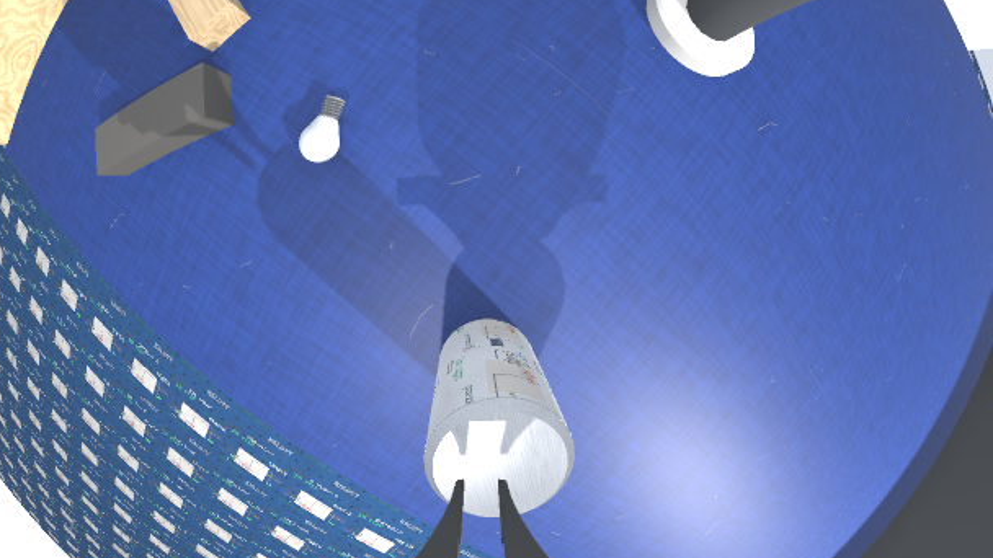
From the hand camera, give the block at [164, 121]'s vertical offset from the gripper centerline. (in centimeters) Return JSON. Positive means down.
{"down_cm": -18.5}
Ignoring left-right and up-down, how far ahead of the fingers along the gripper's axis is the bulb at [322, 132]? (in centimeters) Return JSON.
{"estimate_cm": 10.3}
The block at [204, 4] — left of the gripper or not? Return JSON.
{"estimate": true}
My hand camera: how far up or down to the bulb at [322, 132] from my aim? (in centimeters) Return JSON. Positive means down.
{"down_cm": -15.6}
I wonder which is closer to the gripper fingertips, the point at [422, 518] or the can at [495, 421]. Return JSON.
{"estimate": "can at [495, 421]"}
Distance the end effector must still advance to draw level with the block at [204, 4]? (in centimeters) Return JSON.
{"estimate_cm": 8.8}
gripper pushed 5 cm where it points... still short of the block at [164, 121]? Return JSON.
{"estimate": true}
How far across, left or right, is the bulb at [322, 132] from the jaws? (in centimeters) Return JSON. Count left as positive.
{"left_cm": 9.5}
